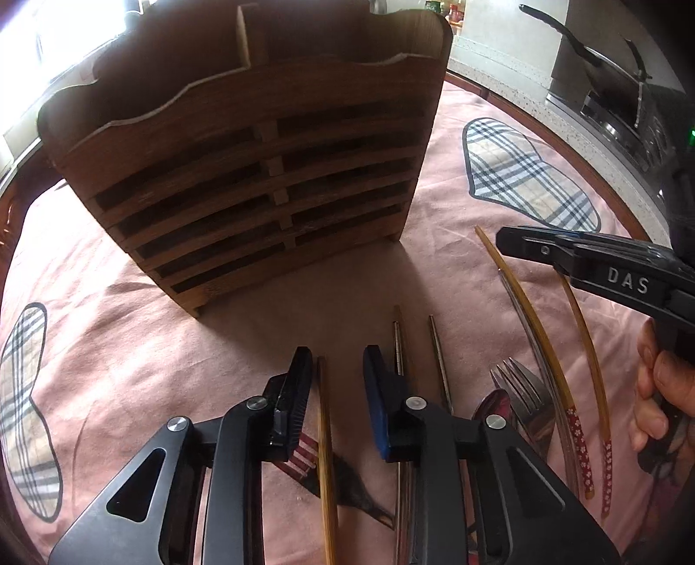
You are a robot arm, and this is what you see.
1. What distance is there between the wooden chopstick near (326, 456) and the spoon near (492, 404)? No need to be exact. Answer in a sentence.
Between the wooden chopstick near (326, 456) and the spoon near (492, 404), the distance is 0.08 m.
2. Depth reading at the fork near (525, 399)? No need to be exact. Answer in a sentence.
The z-distance from the camera to the fork near (525, 399) is 0.11 m.
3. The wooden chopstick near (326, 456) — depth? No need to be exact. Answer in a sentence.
Seen from the camera, the wooden chopstick near (326, 456) lies at a depth of 0.10 m.
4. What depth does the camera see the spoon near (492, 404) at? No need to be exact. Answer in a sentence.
The z-distance from the camera to the spoon near (492, 404) is 0.10 m.
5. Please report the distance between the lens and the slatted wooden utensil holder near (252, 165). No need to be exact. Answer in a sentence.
In this image, the depth of the slatted wooden utensil holder near (252, 165) is roughly 0.09 m.
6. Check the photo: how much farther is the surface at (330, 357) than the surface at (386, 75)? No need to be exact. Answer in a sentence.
Seen from the camera, the surface at (330, 357) lies further off than the surface at (386, 75) by about 0.06 m.
